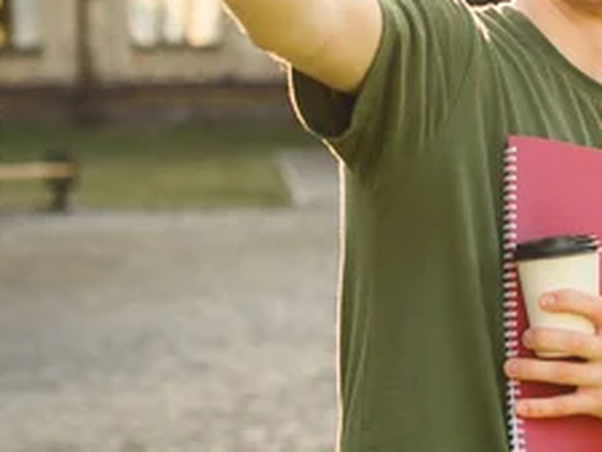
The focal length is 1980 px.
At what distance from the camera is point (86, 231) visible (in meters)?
21.4

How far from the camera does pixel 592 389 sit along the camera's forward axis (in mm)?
2491

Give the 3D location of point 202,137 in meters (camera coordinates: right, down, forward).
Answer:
(-1.77, -1.59, 35.78)

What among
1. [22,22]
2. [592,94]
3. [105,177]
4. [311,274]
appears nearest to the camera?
[592,94]

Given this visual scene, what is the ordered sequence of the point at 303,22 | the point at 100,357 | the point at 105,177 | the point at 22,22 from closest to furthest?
the point at 303,22
the point at 100,357
the point at 105,177
the point at 22,22

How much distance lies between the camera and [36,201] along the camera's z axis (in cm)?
2556

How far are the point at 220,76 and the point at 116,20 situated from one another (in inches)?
90.9

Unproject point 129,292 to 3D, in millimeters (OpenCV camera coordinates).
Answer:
(-1345, 526, 15873)

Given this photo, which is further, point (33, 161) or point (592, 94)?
point (33, 161)

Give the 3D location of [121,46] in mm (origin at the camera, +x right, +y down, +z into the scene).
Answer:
(-3448, -3466, 38641)

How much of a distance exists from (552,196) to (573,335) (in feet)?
0.60

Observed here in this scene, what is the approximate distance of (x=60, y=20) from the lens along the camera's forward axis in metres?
38.6

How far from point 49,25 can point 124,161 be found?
305 inches

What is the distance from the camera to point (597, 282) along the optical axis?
8.18 feet

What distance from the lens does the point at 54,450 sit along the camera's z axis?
31.6 ft

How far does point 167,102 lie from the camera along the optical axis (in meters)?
38.1

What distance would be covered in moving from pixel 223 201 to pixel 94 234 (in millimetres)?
4017

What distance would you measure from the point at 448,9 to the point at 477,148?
0.58ft

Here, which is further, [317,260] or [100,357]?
[317,260]

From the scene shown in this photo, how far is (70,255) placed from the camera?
744 inches

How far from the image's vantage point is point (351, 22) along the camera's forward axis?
226 centimetres

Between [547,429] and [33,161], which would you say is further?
[33,161]

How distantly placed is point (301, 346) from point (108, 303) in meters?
2.76
